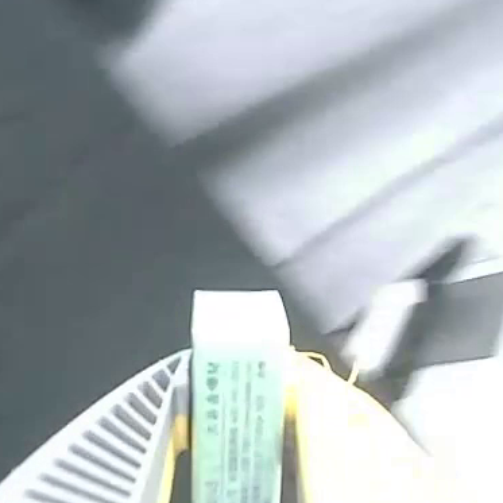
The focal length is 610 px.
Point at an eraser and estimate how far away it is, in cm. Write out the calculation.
Pixel: (236, 456)
Edges: (190, 425), (283, 429)
Apparent size = sqrt((283 - 190)^2 + (429 - 425)^2) = 93 px
Physical size: about 1.8 cm
Distance from the camera = focal length * physical size / apparent size = 610 * 1.8 / 93 = 11.8 cm
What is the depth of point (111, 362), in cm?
36.1
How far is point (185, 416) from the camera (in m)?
0.118
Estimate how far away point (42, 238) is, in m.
0.355
